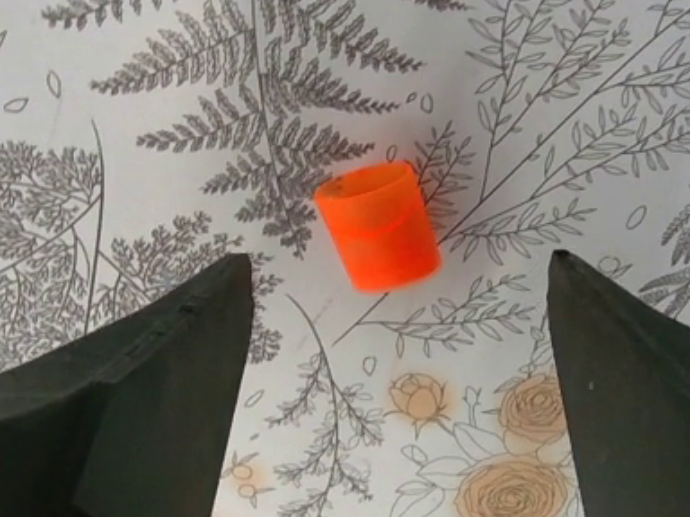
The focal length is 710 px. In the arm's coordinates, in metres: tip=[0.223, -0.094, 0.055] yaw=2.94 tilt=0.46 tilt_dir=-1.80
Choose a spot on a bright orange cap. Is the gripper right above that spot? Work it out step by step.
Bright orange cap: at (372, 209)
Going straight down, the gripper lands at: (400, 210)
Error right in the picture: about -0.007 m
Error up in the picture: about 0.001 m
Picture right, in the arm's axes = (cos(yaw), sin(yaw)) = (cos(2.94), sin(2.94)) = (-0.980, 0.200)
Picture up, in the arm's axes = (-sin(yaw), cos(yaw)) = (-0.200, -0.980)
Move = error right * picture right + error up * picture up = -0.007 * (-0.980, 0.200) + 0.001 * (-0.200, -0.980) = (0.007, -0.002) m
New position = tip + move = (0.223, -0.094) + (0.007, -0.002) = (0.230, -0.096) m
Length of the move = sqrt(0.007^2 + (-0.002)^2) = 0.007 m
Lined up (within 0.02 m)? 0.007 < 0.02, so yes
